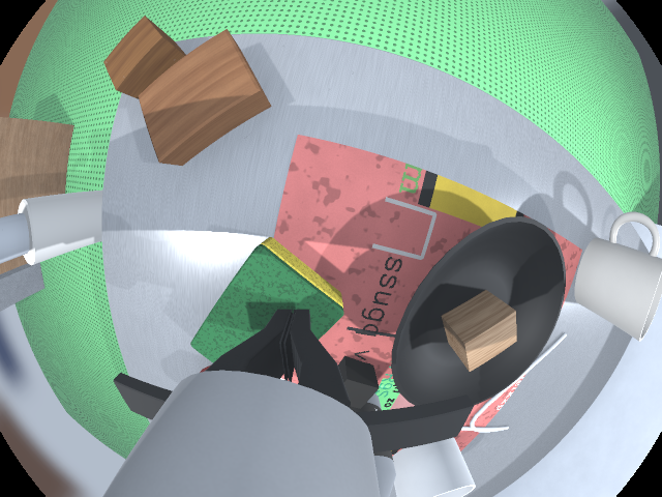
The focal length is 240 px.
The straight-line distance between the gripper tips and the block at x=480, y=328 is 4.3 inches.
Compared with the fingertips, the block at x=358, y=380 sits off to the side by 1.5 inches right.
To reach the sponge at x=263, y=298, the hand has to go left.
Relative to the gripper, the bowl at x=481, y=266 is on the right.
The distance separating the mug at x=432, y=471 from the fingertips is 9.1 inches.
